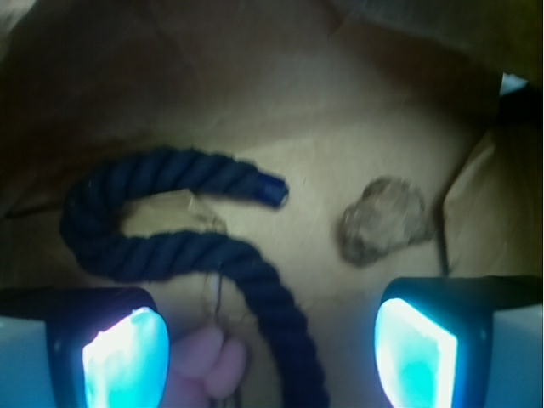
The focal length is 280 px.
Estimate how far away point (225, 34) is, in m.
0.092
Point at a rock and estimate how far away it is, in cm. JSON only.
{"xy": [384, 219], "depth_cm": 9.8}
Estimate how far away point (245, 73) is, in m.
0.105
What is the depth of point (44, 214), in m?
0.119
